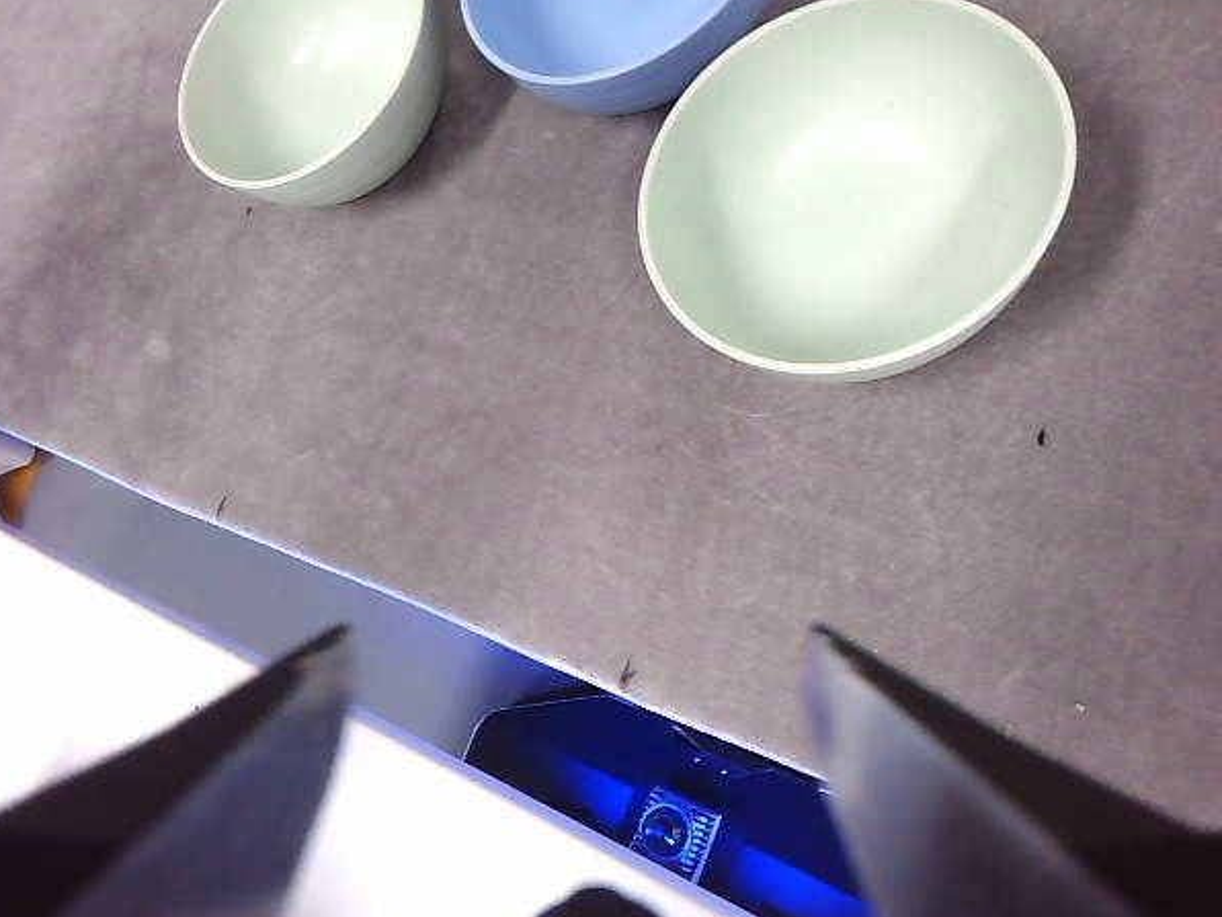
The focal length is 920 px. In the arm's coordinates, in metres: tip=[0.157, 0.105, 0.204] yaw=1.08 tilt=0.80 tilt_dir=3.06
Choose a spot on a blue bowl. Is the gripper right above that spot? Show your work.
Blue bowl: pixel (603, 48)
Going straight down, the gripper lands at: (800, 741)
Gap right in the picture ≈ -0.065 m
Gap up in the picture ≈ 0.300 m
Picture right, in the arm's axes = (cos(yaw), sin(yaw)) = (cos(1.08), sin(1.08)) = (0.471, 0.882)
Picture up, in the arm's axes = (-sin(yaw), cos(yaw)) = (-0.882, 0.471)
Move = gap right * picture right + gap up * picture up = -0.065 * (0.471, 0.882) + 0.300 * (-0.882, 0.471) = (-0.295, 0.084) m
New position = tip + move = (0.157, 0.105) + (-0.295, 0.084) = (-0.138, 0.189) m
Length of the move = sqrt((-0.295)^2 + 0.084^2) = 0.307 m
Lined up (within 0.02 m)? 0.307 >= 0.02, so no
